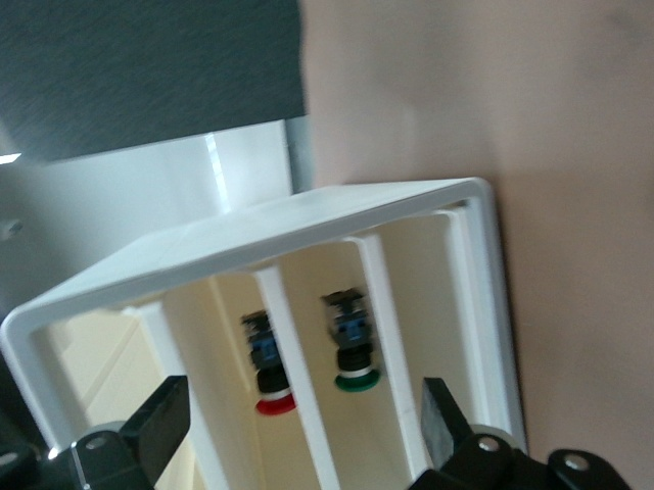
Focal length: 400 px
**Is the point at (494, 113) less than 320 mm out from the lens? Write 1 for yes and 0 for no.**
1

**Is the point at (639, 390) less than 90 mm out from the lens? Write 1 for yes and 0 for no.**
0

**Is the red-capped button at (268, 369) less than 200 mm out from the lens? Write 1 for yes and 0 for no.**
0

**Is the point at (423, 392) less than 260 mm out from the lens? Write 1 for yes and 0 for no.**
1

